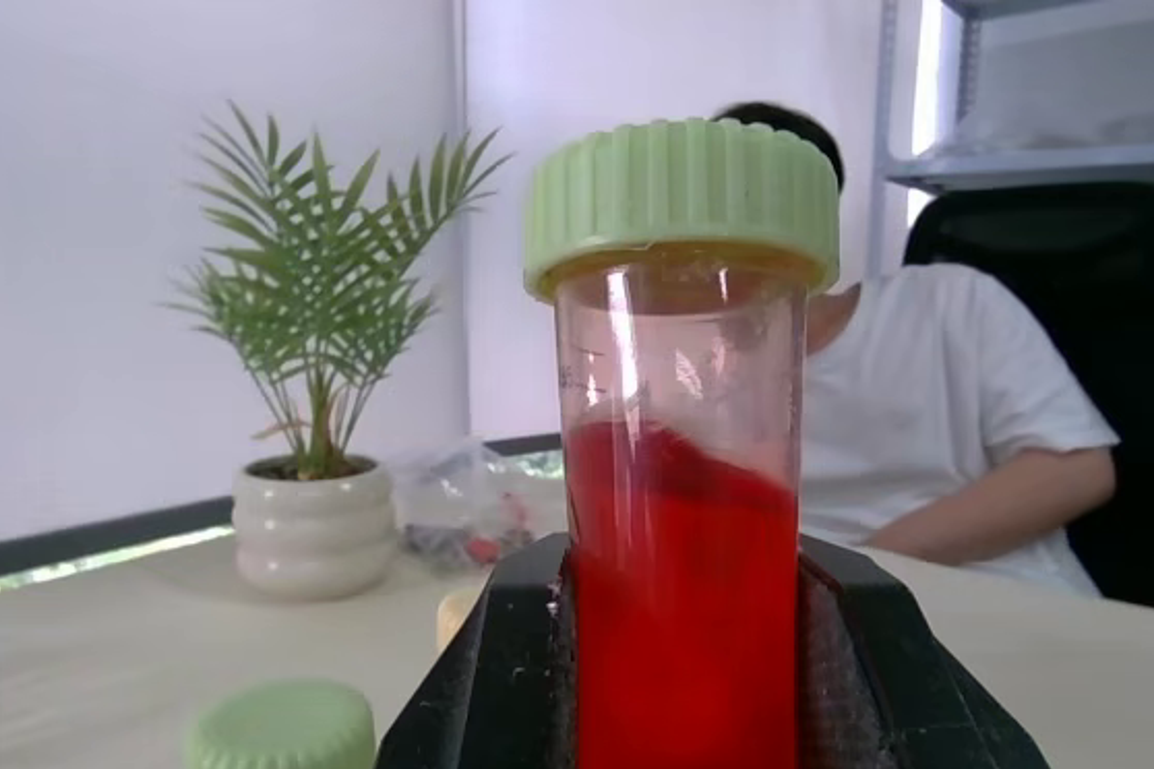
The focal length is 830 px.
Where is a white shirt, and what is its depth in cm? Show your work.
Location: (942, 381)
Edges: (880, 282), (961, 486)
Span in pixels = √((961 - 880)² + (486 - 282)²) = 219 px
Actual span ≈ 25.0 cm
Distance = focal length × actual span / span in pixels = 830 × 25.0 / 219 = 94.7 cm
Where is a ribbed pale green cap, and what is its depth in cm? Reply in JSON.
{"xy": [666, 180], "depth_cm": 7.3}
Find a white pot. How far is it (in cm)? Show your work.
Location: (313, 538)
Edges: (236, 529), (396, 529)
Span in pixels = 396 - 236 = 160 px
Actual span ≈ 9.7 cm
Distance = focal length × actual span / span in pixels = 830 × 9.7 / 160 = 50.3 cm
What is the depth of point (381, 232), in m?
0.487
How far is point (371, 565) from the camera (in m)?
0.531
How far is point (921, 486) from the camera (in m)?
0.929
